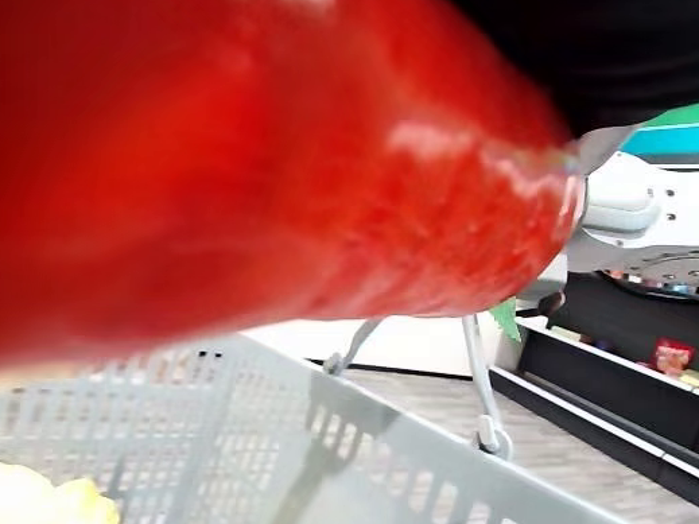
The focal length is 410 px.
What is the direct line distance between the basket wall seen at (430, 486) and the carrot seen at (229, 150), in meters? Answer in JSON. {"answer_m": 0.205}
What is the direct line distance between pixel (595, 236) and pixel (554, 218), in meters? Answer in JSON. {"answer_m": 0.176}
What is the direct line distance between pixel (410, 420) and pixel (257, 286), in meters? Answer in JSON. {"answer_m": 0.174}
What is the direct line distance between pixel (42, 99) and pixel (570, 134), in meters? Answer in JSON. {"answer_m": 0.094}
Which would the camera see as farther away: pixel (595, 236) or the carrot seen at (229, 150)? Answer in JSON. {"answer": "pixel (595, 236)"}
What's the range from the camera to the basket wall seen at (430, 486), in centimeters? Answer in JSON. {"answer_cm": 20.2}
